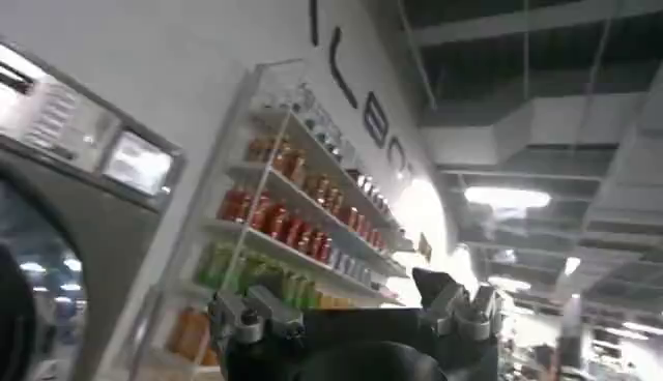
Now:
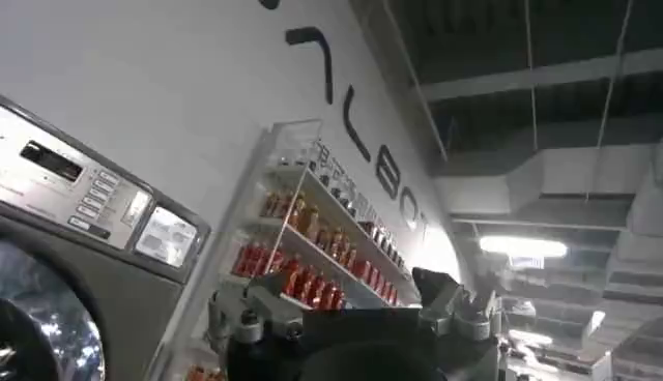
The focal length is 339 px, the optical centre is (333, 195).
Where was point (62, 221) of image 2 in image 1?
[19, 137]
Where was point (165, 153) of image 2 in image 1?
[140, 93]
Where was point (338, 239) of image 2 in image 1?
[324, 185]
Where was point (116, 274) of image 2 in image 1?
[87, 198]
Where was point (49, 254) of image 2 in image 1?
[8, 172]
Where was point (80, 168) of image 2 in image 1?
[32, 80]
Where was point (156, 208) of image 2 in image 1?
[126, 132]
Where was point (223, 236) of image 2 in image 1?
[206, 180]
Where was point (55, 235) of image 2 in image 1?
[12, 152]
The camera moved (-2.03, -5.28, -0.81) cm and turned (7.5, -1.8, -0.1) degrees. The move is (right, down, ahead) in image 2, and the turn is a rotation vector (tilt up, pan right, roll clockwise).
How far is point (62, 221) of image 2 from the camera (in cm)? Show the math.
Match in image 1: (19, 137)
Lens distortion: small
Corrected for the turn = (19, 137) rotated by (-7.5, 1.8, 0.1) degrees = (42, 182)
Parallax in y = 182 - 221 = -39 px
Pixels from centre = 182 - 195 = -13 px
Depth = (focal length * move down - pixels from centre * move ahead) / parallax = (339 * (-5.28) - (-13) * (-0.81)) / (-39) = (-1789.92 - 10.53) / (-39) = -1800.45 / (-39) = 46.2 cm
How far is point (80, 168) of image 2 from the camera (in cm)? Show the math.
Match in image 1: (32, 80)
Lens distortion: small
Corrected for the turn = (32, 80) rotated by (-7.5, 1.8, 0.1) degrees = (60, 129)
Parallax in y = 129 - 168 = -39 px
Pixels from centre = 129 - 195 = -66 px
Depth = (focal length * move down - pixels from centre * move ahead) / parallax = (339 * (-5.28) - (-66) * (-0.81)) / (-39) = (-1789.92 - 53.46) / (-39) = -1843.38 / (-39) = 47.3 cm
